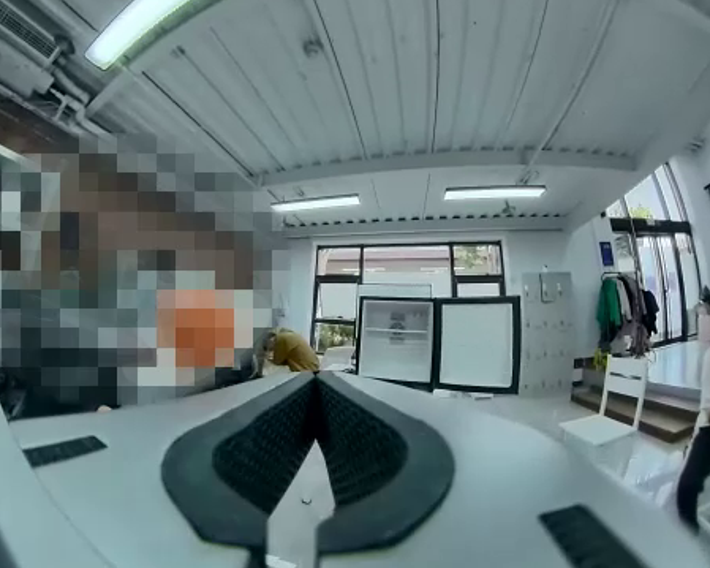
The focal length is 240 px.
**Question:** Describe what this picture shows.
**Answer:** A wide-angle view past a dark gripper into a bright white room with an open fridge-like cabinet, a person bending over, clothes on a rack, and a pixelated area on the left.

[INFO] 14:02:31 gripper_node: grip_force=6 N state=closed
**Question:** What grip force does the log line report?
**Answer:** The log reports a grip force of 6 N.

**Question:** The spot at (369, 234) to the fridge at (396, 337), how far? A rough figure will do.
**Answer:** 11 feet.

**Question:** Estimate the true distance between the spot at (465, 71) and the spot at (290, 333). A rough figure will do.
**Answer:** 10 feet.

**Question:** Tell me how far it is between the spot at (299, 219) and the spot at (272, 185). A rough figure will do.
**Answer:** 5 feet.

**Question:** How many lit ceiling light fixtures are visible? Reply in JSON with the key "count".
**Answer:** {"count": 3}

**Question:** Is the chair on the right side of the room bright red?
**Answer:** No, the chair on the right is white.

